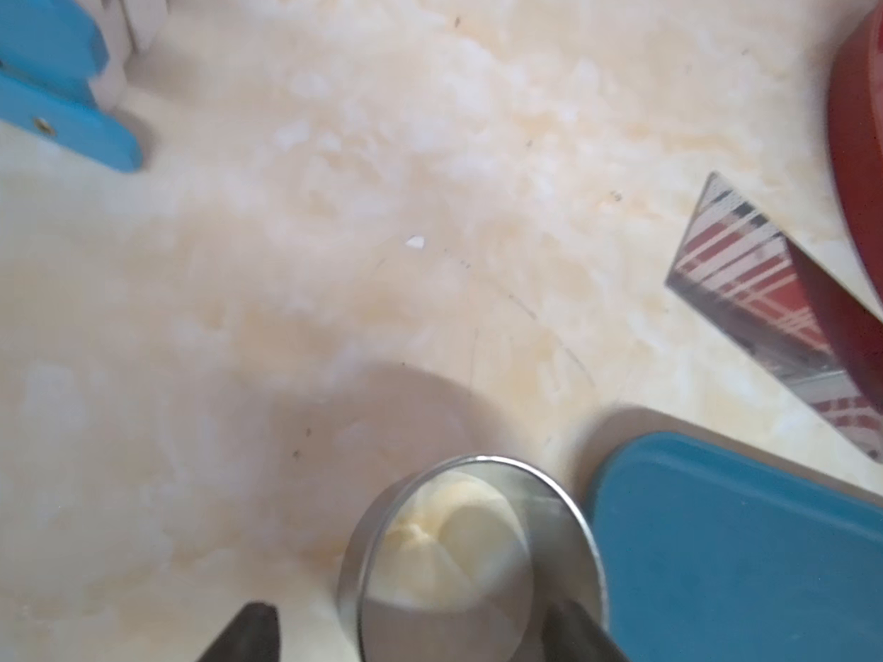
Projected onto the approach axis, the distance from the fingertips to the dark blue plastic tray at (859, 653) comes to 5.4 centimetres.
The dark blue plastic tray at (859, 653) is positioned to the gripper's right.
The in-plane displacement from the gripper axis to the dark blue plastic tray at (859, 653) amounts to 17.6 centimetres to the right and 9.0 centimetres down.
